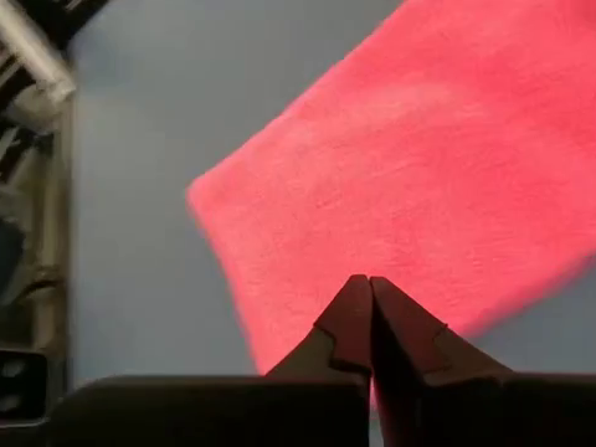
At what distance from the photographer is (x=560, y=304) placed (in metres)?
0.14

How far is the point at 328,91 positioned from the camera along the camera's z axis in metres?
0.25

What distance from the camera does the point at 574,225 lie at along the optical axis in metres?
0.14

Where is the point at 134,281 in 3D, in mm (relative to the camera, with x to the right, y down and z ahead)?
(-110, 39, 278)

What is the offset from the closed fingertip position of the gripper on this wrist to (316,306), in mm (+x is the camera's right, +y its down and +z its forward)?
(-9, 21, 85)

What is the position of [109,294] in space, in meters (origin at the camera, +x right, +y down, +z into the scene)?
(-0.130, 0.050, 0.288)

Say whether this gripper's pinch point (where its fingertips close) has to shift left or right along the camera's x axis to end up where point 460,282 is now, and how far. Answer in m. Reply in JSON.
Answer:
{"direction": "right", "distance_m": 0.048}

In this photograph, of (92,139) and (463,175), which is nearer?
(463,175)

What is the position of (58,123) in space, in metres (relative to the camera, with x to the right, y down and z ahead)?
(-0.234, -0.098, 0.409)

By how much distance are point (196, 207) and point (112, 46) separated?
0.31 metres

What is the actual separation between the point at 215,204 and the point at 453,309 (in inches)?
6.55

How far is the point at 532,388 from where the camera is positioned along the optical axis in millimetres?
34

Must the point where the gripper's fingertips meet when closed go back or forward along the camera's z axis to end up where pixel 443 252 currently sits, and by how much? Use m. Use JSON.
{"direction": "forward", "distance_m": 0.060}

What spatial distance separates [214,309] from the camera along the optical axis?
228 millimetres

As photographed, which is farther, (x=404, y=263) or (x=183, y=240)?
(x=183, y=240)

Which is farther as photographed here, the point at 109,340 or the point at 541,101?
the point at 109,340

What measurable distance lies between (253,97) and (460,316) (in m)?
0.21

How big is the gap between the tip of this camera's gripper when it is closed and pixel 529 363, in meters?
0.07

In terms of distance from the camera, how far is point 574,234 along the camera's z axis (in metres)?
0.14

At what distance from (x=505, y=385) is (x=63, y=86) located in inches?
19.49

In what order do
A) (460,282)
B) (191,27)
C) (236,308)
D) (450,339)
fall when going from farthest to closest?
(191,27) → (236,308) → (460,282) → (450,339)

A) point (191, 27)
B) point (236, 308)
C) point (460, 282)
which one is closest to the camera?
point (460, 282)

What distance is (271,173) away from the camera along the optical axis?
0.25 meters

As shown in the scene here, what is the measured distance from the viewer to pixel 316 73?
0.27 meters

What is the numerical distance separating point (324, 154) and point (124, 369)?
0.574 ft

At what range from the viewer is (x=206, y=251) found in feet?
0.83
